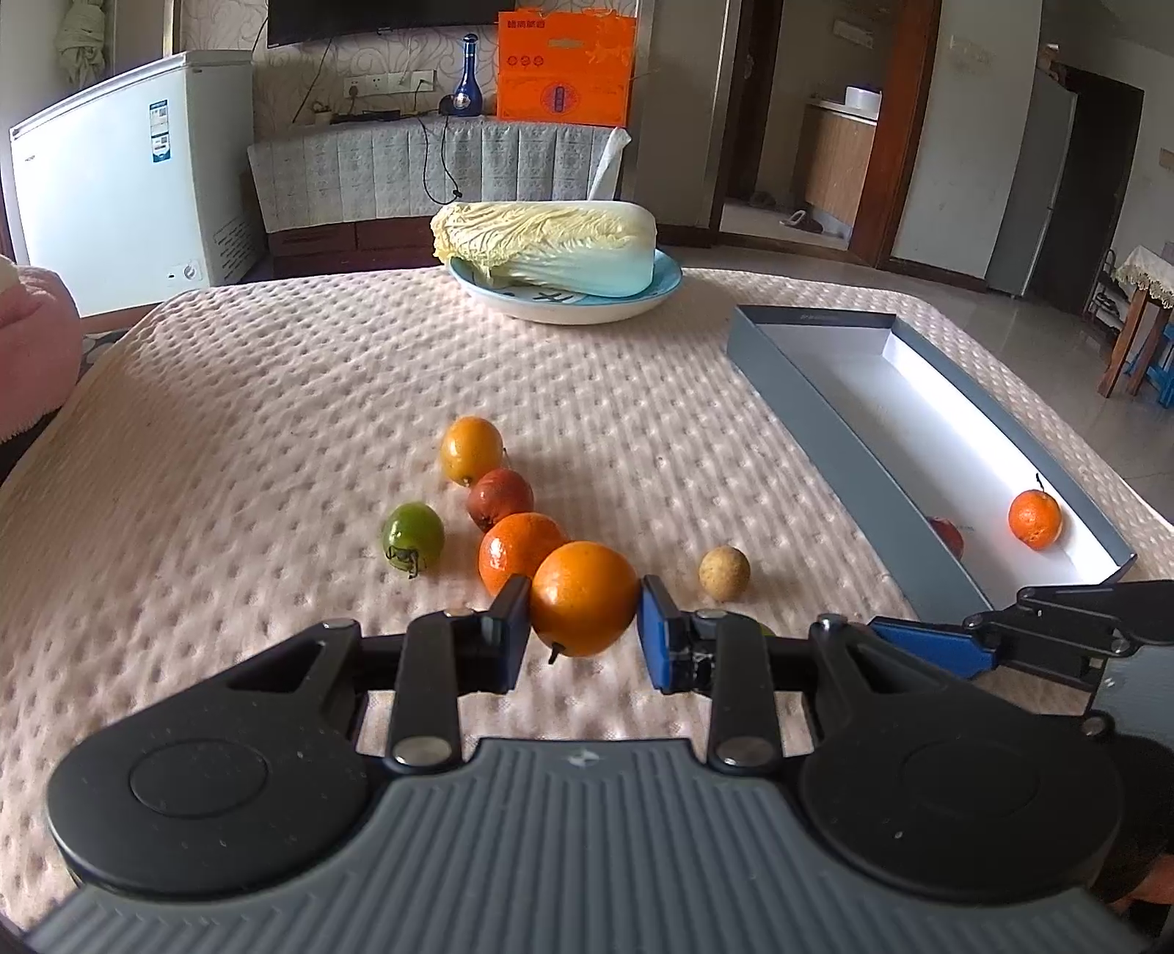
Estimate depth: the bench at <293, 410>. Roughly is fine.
~0.31 m
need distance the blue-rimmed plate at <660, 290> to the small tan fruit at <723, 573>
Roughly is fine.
~0.29 m
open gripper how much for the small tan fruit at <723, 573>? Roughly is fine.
~0.02 m
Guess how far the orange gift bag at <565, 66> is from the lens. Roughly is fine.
~1.32 m
